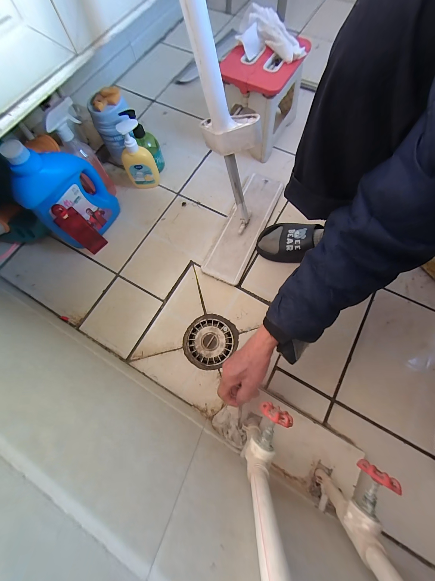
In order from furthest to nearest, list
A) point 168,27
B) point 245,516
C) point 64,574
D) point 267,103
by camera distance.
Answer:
point 168,27 > point 267,103 > point 245,516 > point 64,574

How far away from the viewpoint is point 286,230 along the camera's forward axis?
557mm

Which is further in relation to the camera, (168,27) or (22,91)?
(168,27)

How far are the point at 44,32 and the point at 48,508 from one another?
1.726 feet

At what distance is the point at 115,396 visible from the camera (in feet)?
1.092

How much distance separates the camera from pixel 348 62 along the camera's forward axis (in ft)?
0.646

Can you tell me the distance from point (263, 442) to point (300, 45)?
2.795ft

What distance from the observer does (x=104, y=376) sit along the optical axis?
0.382 m

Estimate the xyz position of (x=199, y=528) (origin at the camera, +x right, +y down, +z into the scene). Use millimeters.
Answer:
(-15, 195, 178)

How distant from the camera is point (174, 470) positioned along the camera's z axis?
9.25 inches

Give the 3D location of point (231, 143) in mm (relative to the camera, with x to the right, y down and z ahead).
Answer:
(26, -275, 406)

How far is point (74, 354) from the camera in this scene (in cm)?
39.2

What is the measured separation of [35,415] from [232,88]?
0.743m

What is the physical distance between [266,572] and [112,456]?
0.146 metres

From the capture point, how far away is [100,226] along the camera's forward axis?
23.41 inches

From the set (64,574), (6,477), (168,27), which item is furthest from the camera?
(168,27)

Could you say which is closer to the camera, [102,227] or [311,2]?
[102,227]

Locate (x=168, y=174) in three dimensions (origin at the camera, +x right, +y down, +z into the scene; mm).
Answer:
(-153, -365, 684)

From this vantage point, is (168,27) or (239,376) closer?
(239,376)

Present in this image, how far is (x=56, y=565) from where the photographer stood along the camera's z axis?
0.347ft

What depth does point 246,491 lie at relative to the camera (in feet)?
0.934

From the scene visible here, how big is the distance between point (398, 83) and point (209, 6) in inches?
49.64

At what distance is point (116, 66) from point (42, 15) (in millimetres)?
728
